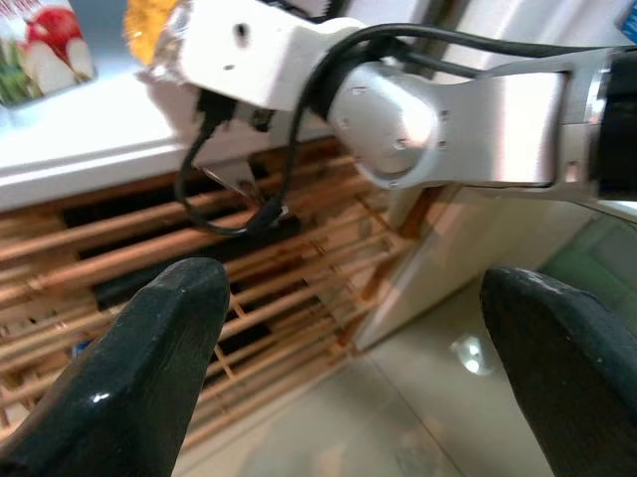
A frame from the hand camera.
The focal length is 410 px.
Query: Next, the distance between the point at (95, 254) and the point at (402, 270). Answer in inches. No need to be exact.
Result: Roughly 20 inches
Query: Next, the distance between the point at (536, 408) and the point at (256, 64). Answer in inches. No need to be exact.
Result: Roughly 7 inches
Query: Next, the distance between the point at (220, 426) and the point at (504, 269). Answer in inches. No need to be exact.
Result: Roughly 31 inches
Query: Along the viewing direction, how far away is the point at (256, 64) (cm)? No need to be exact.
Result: Roughly 19 centimeters
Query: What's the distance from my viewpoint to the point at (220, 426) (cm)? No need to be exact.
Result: Roughly 77 centimeters
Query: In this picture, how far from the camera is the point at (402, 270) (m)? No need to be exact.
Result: Roughly 0.69 meters
